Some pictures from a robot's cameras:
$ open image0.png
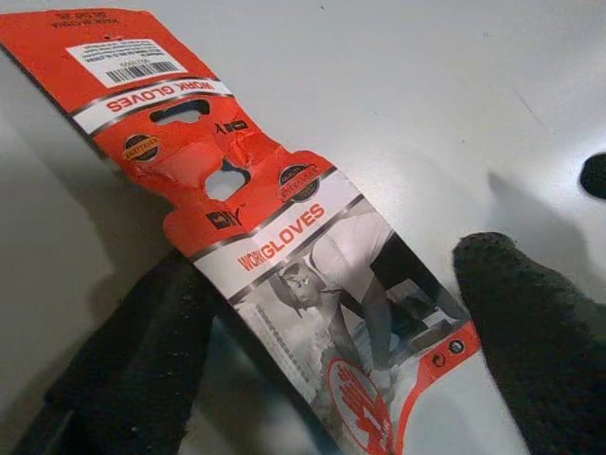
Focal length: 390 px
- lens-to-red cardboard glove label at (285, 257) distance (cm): 10
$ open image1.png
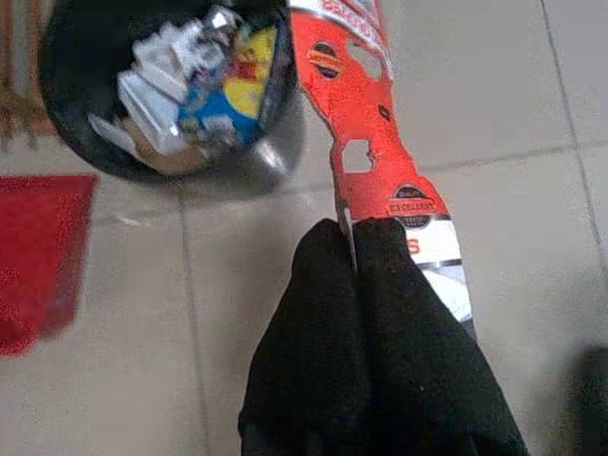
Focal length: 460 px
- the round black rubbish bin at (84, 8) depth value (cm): 47
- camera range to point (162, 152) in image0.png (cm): 9
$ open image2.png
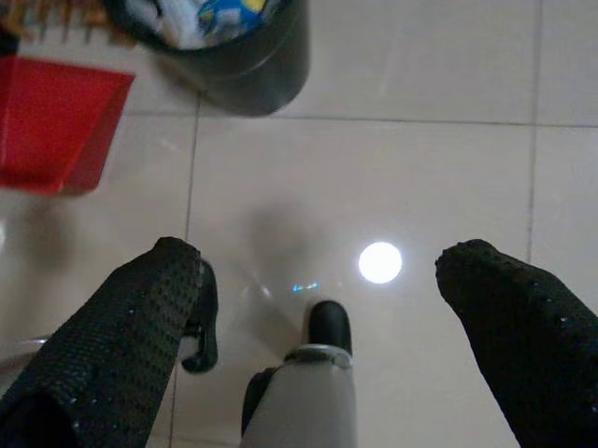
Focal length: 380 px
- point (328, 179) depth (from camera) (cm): 65
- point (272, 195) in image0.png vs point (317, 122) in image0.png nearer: point (272, 195) in image0.png
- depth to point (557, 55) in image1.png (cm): 63
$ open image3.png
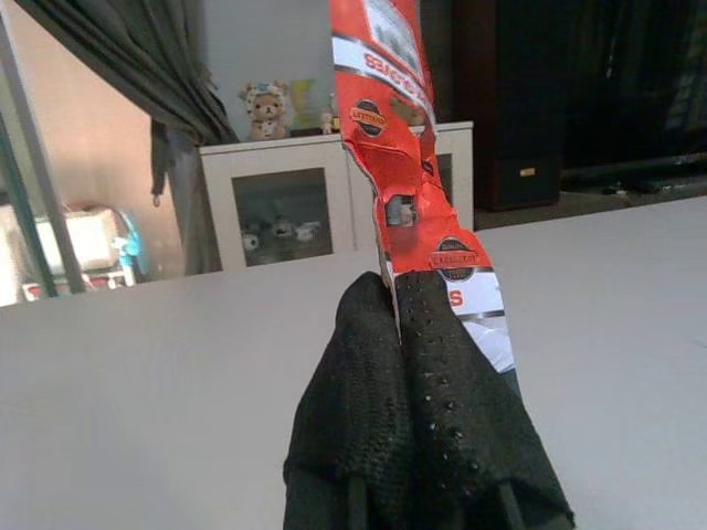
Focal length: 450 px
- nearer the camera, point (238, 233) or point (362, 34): point (362, 34)
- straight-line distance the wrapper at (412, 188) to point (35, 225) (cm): 141
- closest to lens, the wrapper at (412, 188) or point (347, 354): point (347, 354)
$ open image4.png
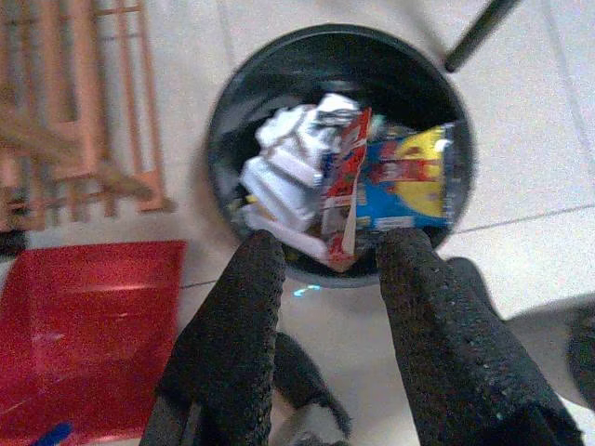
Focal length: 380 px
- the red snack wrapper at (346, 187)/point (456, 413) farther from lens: red snack wrapper at (346, 187)
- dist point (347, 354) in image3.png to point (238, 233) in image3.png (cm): 107
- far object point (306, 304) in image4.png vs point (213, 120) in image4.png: point (306, 304) in image4.png
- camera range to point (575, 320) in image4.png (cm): 31
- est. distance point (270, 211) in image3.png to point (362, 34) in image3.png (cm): 103
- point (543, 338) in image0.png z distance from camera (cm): 6
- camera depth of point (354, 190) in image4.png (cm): 40
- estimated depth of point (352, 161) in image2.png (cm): 64
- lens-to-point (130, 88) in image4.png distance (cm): 59
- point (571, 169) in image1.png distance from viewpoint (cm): 61
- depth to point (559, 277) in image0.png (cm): 8
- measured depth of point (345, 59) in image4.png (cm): 44
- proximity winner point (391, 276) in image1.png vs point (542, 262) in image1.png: point (391, 276) in image1.png
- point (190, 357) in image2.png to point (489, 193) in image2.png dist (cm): 54
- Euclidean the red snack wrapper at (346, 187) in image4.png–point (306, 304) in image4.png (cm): 26
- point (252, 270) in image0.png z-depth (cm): 9
